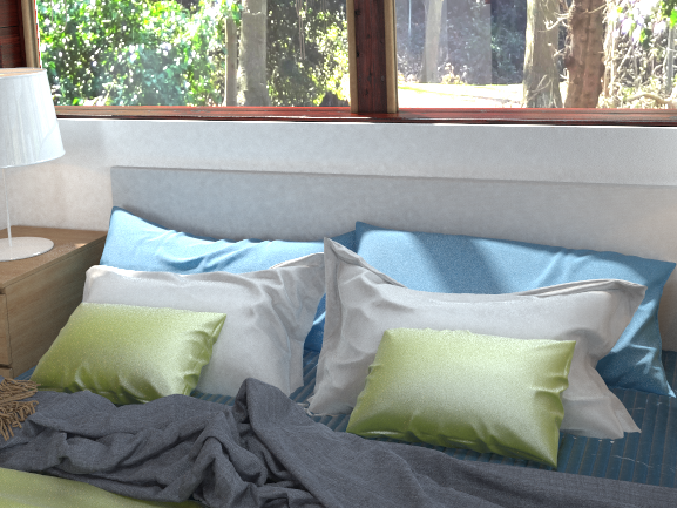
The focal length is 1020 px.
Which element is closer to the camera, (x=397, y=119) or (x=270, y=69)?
(x=397, y=119)

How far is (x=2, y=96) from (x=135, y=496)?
1.52 meters

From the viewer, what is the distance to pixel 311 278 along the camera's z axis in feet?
9.42

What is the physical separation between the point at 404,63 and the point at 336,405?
1.15 meters

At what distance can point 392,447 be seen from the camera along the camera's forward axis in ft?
6.95

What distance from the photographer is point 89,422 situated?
87.6 inches

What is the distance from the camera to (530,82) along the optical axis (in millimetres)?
3062

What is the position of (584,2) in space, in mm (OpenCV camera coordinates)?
(707, -723, 2946)

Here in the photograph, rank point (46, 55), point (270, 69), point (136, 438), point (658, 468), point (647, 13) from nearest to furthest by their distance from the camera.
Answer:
1. point (136, 438)
2. point (658, 468)
3. point (647, 13)
4. point (270, 69)
5. point (46, 55)

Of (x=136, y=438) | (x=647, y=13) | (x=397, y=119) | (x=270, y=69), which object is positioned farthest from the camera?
(x=270, y=69)

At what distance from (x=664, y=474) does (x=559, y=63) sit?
1260 millimetres

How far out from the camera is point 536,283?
282 cm

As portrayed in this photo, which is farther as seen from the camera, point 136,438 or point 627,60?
point 627,60

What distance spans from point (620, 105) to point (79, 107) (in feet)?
6.11

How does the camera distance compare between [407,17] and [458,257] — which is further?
[407,17]

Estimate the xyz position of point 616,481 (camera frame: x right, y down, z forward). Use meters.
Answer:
(0.51, 0.42, 2.03)

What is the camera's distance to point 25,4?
3568mm

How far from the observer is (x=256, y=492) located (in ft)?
6.33

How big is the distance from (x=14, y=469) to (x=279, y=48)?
165 cm

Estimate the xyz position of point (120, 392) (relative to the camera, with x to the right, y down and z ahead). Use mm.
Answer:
(-552, 347, 2608)

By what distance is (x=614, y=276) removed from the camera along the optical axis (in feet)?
9.15

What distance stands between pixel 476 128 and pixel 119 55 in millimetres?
1319

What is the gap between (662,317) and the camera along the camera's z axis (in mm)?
2949
